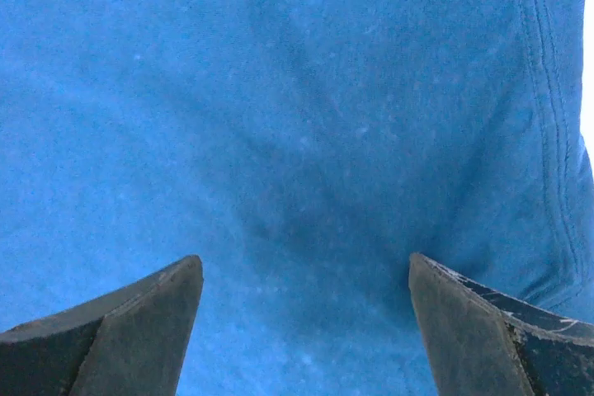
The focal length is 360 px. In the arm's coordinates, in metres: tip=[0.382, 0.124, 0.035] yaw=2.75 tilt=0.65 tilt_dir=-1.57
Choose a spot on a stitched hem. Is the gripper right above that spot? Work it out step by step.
Stitched hem: at (559, 165)
Spot straight below the gripper: (314, 252)
Gap right in the picture ≈ 0.090 m
Gap up in the picture ≈ 0.044 m
Picture right, in the arm's axes = (cos(yaw), sin(yaw)) = (cos(2.75), sin(2.75)) = (-0.924, 0.382)
Picture up, in the arm's axes = (-sin(yaw), cos(yaw)) = (-0.382, -0.924)
Move = gap right × picture right + gap up × picture up = 0.090 × (-0.924, 0.382) + 0.044 × (-0.382, -0.924) = (-0.100, -0.006) m
Goal = tip + move = (0.382, 0.124) + (-0.100, -0.006) = (0.282, 0.118) m
Distance to move = √((-0.100)² + (-0.006)²) = 0.100 m
Lined up (within 0.02 m)? 0.100 ≥ 0.02, so no
